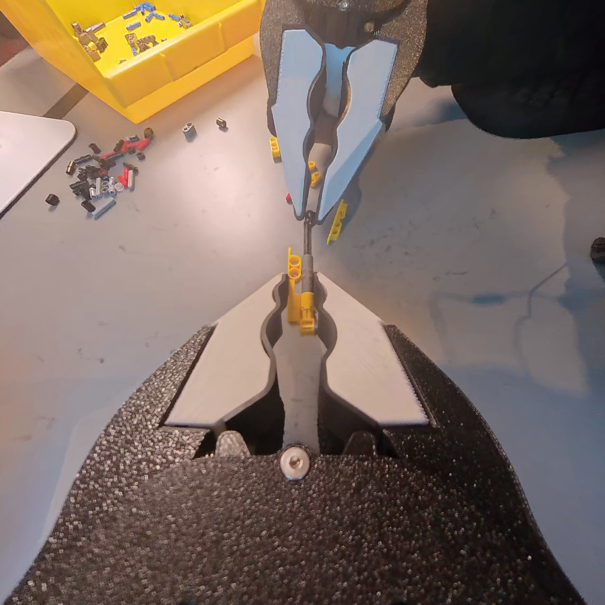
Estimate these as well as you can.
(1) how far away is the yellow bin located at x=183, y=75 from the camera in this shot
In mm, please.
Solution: 276 millimeters.
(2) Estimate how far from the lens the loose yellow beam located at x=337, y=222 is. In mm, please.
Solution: 210 millimeters.
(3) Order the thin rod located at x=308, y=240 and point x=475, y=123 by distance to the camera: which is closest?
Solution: The thin rod located at x=308, y=240.
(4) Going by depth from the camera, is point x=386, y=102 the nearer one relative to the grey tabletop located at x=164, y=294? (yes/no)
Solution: Yes.
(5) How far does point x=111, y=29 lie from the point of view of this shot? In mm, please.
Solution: 385 millimeters.
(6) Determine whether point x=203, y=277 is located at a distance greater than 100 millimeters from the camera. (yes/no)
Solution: Yes.
